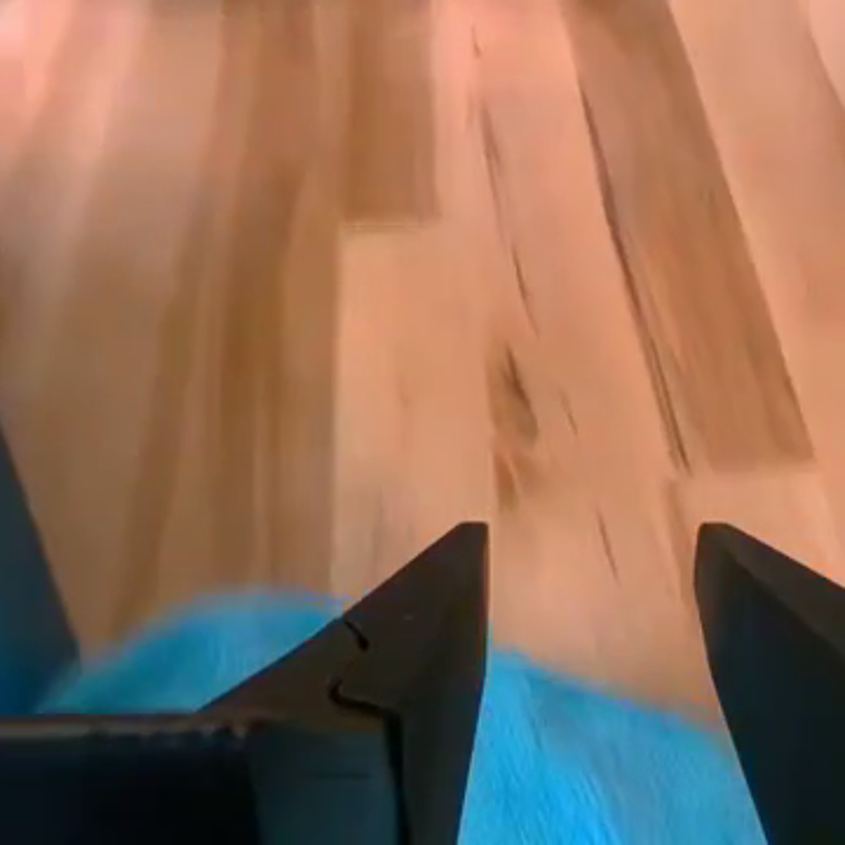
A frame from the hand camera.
The gripper is lined up with the blue plastic bin at (1, 646) once it moves thirteen centimetres to the left and five centimetres down.
To be level with the light blue microfiber towel at (595, 771), the gripper must still advance four centimetres.
